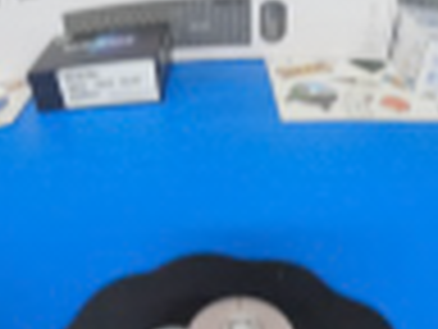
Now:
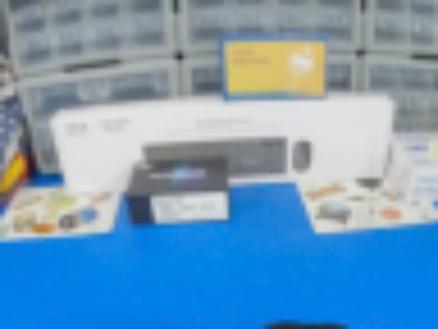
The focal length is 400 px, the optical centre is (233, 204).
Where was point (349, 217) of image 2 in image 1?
[333, 102]
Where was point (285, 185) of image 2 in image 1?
[249, 60]
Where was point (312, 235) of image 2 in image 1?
[279, 124]
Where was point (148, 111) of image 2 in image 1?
out of view
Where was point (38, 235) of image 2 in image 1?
out of view
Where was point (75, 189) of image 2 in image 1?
out of view
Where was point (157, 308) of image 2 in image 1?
[34, 223]
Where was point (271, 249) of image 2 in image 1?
[212, 139]
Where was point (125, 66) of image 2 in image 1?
out of view
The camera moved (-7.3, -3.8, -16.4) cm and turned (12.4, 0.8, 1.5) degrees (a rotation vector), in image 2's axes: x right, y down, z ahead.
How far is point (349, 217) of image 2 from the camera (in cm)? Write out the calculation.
Match in image 1: (333, 102)
Lens distortion: too large to triangulate
Depth ≈ 56.6 cm
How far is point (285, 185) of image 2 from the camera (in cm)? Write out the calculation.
Match in image 1: (249, 60)
Lens distortion: too large to triangulate
Depth ≈ 64.9 cm
